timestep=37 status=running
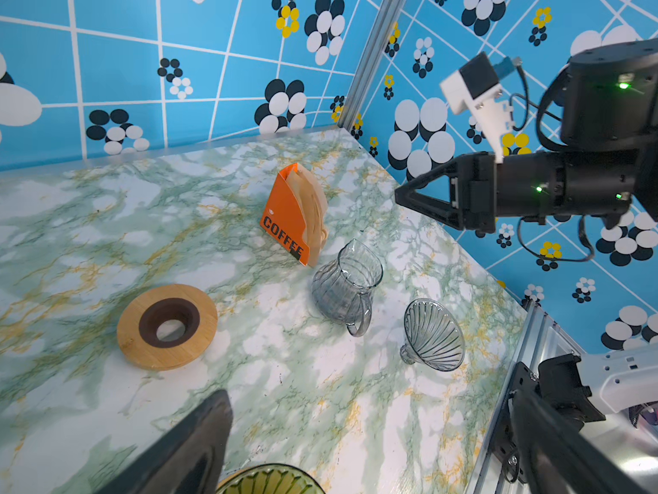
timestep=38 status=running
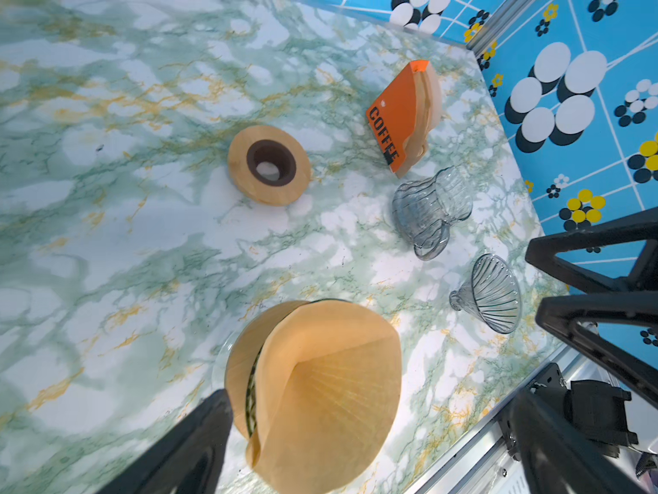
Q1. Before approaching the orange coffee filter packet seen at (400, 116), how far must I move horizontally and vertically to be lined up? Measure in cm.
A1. 5 centimeters right, then 4 centimeters up.

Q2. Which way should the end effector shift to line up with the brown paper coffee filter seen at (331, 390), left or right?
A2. Left.

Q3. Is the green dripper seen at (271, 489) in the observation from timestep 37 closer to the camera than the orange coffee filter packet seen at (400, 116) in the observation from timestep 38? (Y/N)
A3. Y.

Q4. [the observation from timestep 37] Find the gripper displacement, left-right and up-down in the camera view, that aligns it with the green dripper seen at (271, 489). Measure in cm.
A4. 7 centimeters left, then 16 centimeters down.

